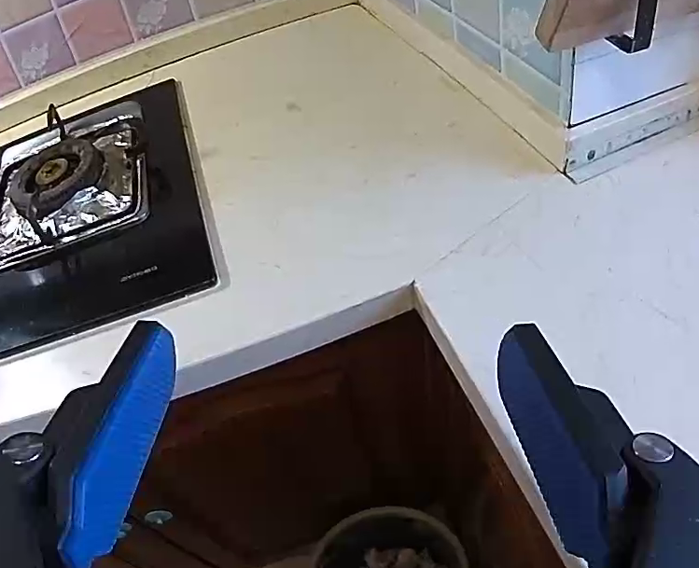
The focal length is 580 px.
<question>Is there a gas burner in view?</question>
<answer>Yes, on the left.</answer>
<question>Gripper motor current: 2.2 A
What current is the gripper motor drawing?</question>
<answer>2.2 A</answer>
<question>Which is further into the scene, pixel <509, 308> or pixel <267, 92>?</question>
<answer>pixel <267, 92></answer>
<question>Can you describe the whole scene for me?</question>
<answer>This is a kitchen corner with a pale L-shaped counter, a black gas stove on the left and pastel tiles along the walls. Dark reddish-brown cabinets sit below, with a round container on the floor. Two gripper fingers with blue pads stand open at the lower left and right.</answer>
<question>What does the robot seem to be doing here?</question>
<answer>Its open, empty gripper is over a kitchen corner, but the exact task isn't clear.</answer>
